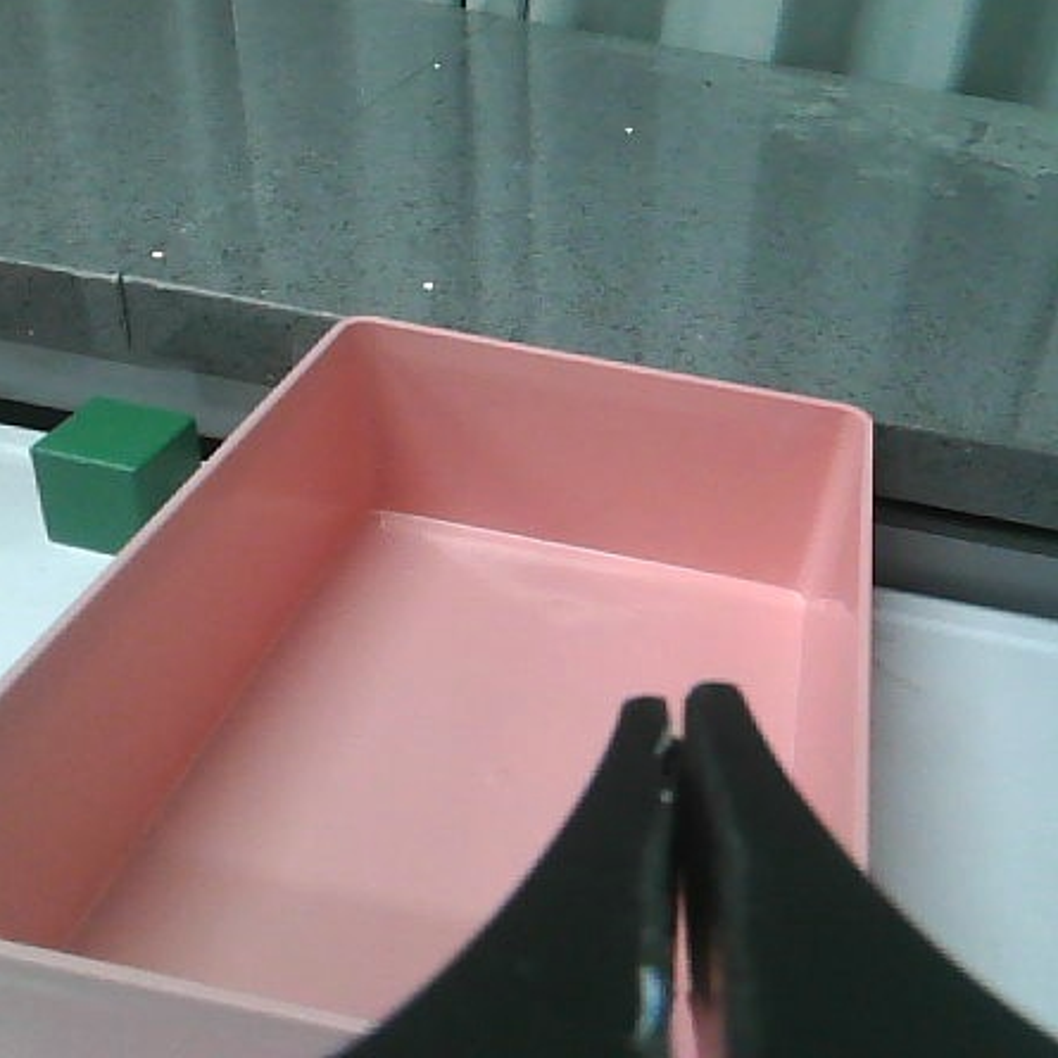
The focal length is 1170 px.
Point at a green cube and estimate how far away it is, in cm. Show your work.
Pixel: (117, 457)
Edges: (46, 527), (164, 409)
Size in pixels = √((164 - 46)² + (527 - 409)²) = 167 px
True size ≈ 7.1 cm
Distance from the camera = focal length · true size / size in pixels = 1170 · 7.1 / 167 = 49.7 cm
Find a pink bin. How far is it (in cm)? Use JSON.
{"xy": [281, 761], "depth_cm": 43.0}
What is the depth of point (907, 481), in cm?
53.4
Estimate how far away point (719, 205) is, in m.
0.731
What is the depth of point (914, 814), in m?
0.459
